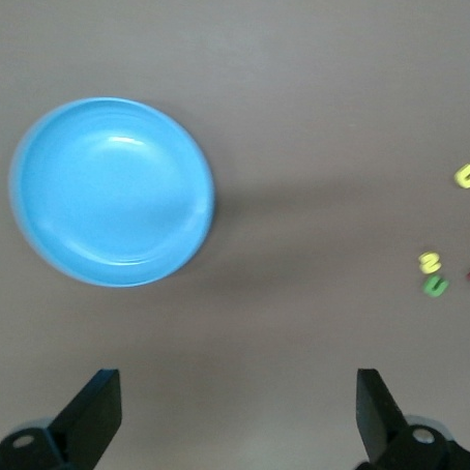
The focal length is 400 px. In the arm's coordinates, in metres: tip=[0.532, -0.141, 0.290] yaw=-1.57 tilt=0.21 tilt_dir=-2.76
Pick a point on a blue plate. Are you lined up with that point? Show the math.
Blue plate: pixel (111, 185)
Spot straight below the gripper: (233, 207)
Error right in the image ≈ -0.129 m
Error up in the image ≈ 0.031 m
Image right, in the arm's axes = (cos(yaw), sin(yaw)) = (cos(-1.57), sin(-1.57)) = (0.001, -1.000)
Image up, in the arm's axes = (-sin(yaw), cos(yaw)) = (1.000, 0.001)
Move = error right * image right + error up * image up = -0.129 * (0.001, -1.000) + 0.031 * (1.000, 0.001) = (0.031, 0.129) m
Goal = tip + move = (0.532, -0.141) + (0.031, 0.129) = (0.563, -0.012) m
Distance to move = sqrt(0.031^2 + 0.129^2) = 0.133 m
Lined up (within 0.02 m)? 0.133 >= 0.02, so no
